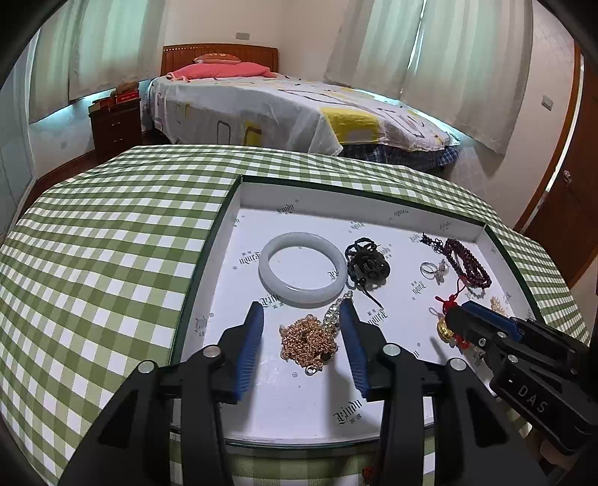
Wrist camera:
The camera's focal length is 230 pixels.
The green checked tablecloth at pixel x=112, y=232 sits 17.2 centimetres from the camera.
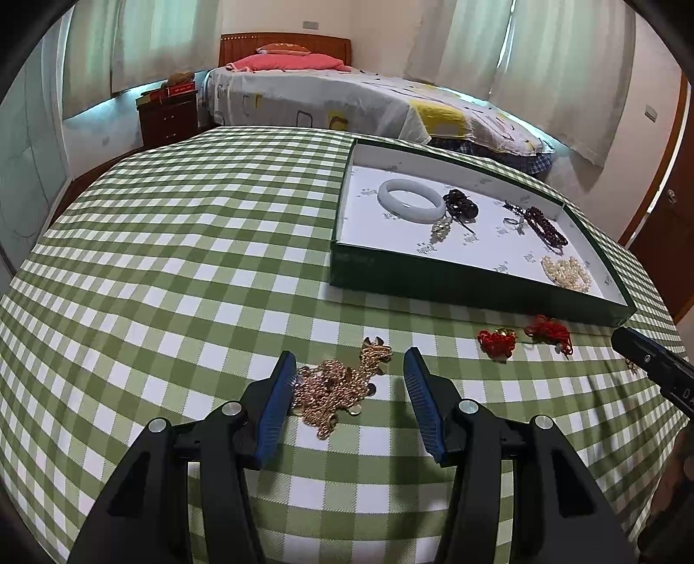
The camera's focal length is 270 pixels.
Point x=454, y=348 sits 14.9 centimetres from the camera.
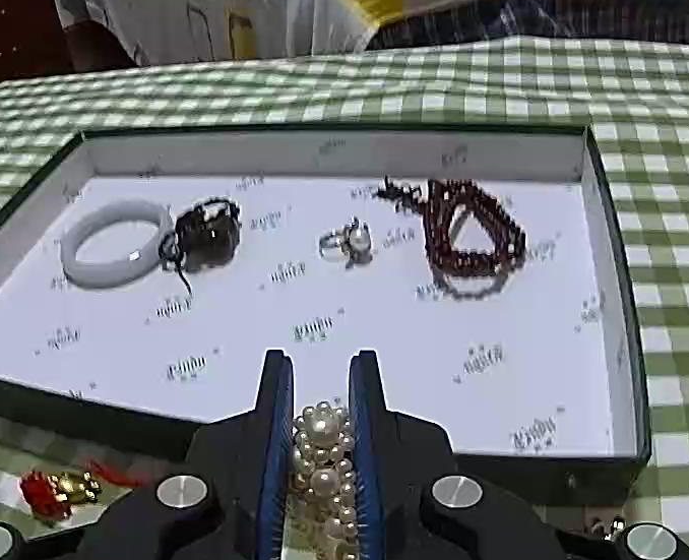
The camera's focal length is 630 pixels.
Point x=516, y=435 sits 22.7 centimetres from the camera.
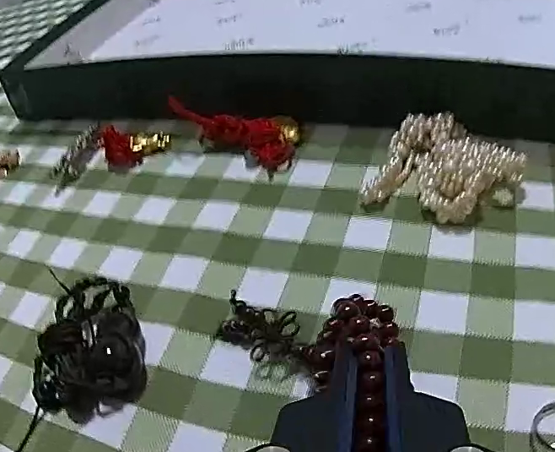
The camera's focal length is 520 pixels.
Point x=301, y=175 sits 20.4 centimetres from the camera.
